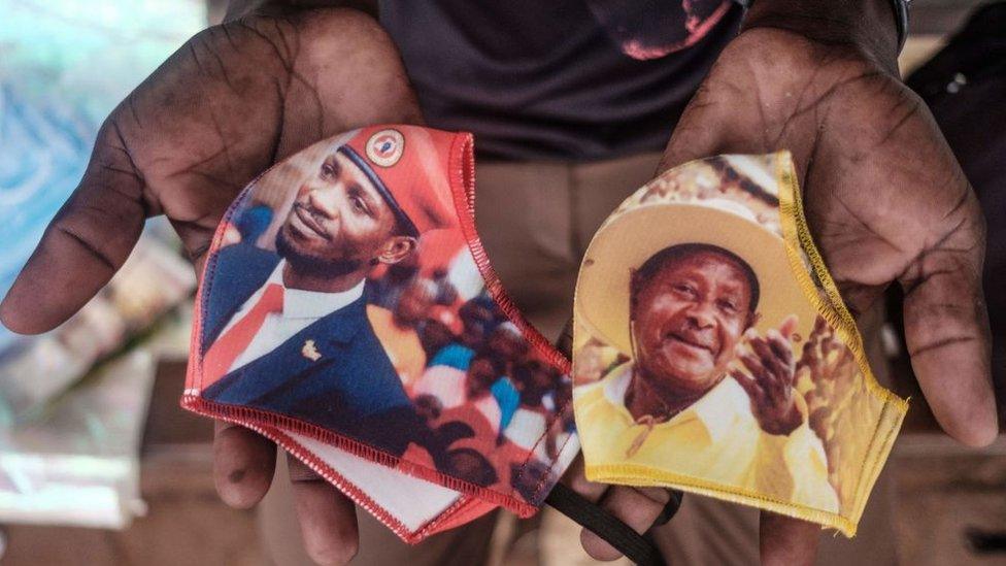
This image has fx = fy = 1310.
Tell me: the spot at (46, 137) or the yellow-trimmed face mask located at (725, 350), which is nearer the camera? yellow-trimmed face mask located at (725, 350)
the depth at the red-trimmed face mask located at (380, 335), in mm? 482
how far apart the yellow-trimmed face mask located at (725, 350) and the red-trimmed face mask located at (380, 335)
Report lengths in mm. 125
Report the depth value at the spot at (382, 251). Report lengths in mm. 489
